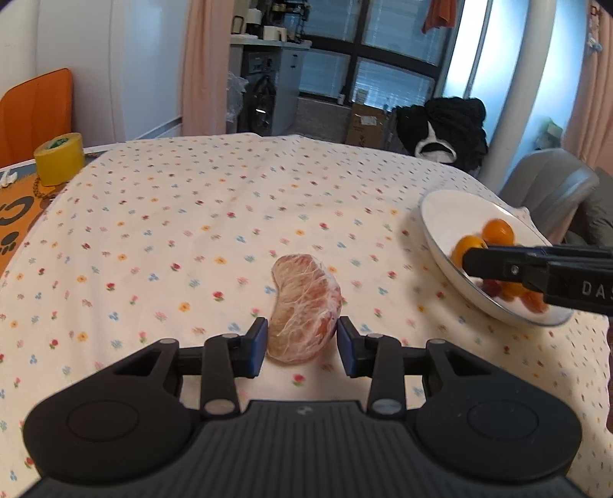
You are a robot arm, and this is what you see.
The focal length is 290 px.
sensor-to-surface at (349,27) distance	1.952 m
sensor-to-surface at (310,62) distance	2.256 m
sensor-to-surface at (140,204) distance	0.255 m
